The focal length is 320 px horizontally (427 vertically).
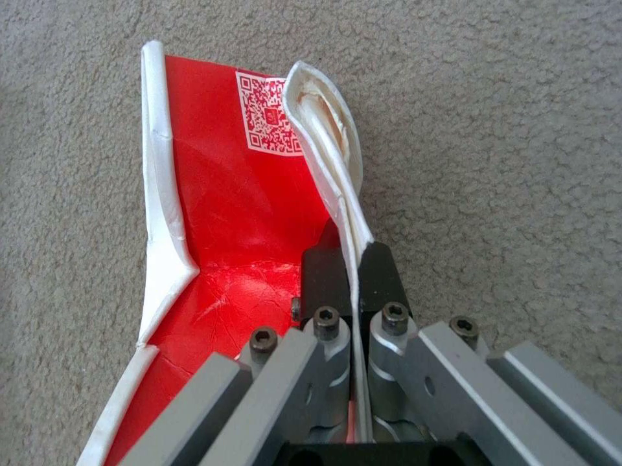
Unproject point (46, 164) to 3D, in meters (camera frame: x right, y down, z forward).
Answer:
(-0.141, -0.028, 0.166)

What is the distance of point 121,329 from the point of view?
0.14m

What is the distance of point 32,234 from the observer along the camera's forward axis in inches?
6.23

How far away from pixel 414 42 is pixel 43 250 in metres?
0.20

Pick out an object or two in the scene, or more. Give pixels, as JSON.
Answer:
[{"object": "QR code", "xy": [267, 112]}]

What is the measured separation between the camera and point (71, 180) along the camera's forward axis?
16.1cm

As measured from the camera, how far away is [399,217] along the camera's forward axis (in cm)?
13.5

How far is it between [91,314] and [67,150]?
71mm

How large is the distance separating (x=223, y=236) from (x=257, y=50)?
7.3 centimetres

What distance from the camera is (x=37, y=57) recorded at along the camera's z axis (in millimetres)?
183

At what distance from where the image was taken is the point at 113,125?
0.16 metres

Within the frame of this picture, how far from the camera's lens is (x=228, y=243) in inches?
5.62

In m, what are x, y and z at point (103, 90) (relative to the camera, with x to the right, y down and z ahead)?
(-0.113, -0.059, 0.169)

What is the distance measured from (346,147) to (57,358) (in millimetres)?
150

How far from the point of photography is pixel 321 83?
13.8 cm
